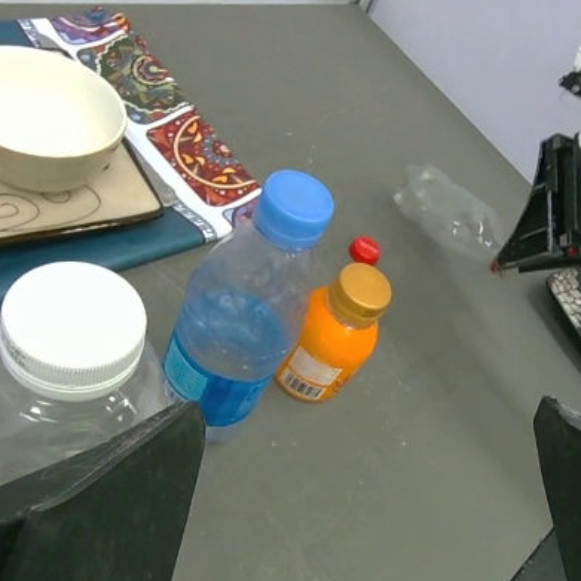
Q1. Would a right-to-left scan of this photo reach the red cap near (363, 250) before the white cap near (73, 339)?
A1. Yes

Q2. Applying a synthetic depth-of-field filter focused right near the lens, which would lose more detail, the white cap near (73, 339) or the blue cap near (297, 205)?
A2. The blue cap

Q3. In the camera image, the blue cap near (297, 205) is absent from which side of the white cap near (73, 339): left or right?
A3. Left

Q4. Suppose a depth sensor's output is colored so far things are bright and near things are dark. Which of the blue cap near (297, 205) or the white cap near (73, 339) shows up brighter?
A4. The blue cap

